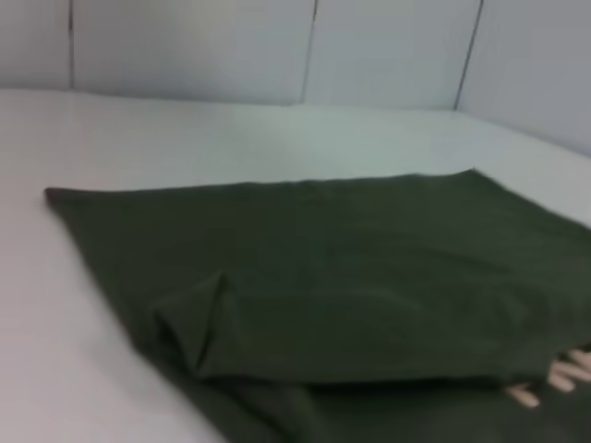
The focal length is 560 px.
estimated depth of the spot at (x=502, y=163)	32.4 inches
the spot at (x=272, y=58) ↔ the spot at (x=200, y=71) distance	5.0 inches
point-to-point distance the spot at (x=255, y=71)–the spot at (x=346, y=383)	29.6 inches
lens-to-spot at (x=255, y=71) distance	37.9 inches
